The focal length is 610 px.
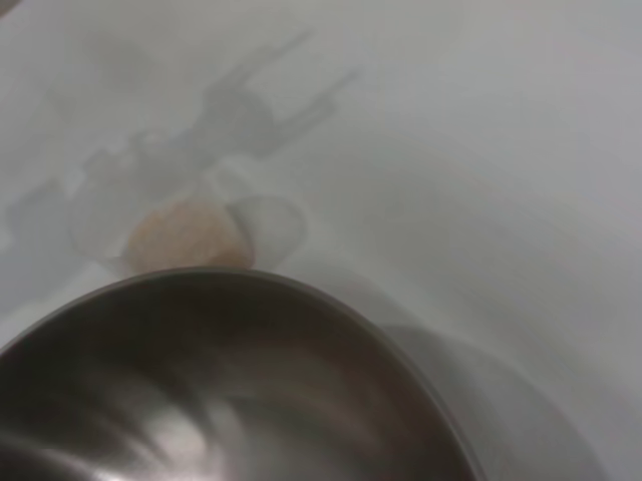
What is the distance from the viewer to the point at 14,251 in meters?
0.401

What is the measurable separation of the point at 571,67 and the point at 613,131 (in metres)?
0.052

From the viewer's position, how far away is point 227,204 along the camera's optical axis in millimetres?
363

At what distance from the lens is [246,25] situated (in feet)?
1.460

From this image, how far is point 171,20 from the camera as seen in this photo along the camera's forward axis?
472 millimetres

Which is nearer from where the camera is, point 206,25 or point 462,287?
point 462,287

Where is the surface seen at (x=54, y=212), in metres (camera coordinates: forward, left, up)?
(0.407, 0.181, 0.019)

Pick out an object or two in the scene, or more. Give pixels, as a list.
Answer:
- cup [192,235]

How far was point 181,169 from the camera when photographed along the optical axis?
0.391 metres

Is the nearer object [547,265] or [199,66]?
[547,265]

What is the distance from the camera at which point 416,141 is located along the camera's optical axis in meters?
0.348

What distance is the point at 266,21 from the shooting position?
44.0 cm

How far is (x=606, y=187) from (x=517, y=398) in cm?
11.5

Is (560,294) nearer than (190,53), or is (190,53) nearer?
(560,294)

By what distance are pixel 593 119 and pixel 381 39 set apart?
14.7 cm

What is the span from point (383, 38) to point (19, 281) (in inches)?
11.02

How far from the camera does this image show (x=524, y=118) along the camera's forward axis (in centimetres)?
33.6

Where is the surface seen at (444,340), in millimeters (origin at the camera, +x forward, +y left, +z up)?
(285, -55, -46)
